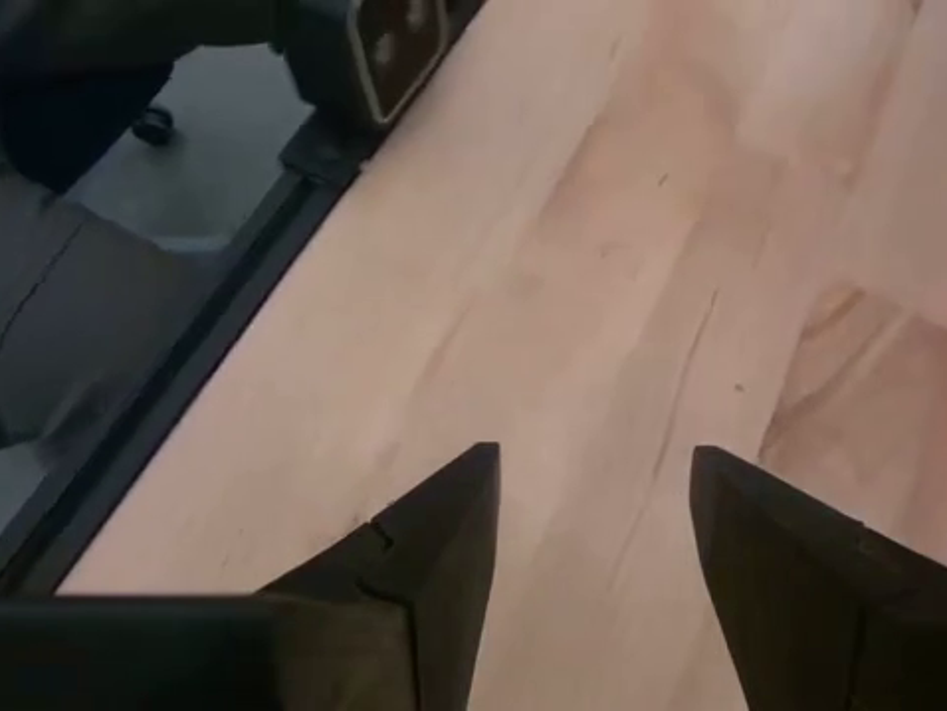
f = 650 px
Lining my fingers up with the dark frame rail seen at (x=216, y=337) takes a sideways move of 10.5 cm left.
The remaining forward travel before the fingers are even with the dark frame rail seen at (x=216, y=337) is 7.9 cm.
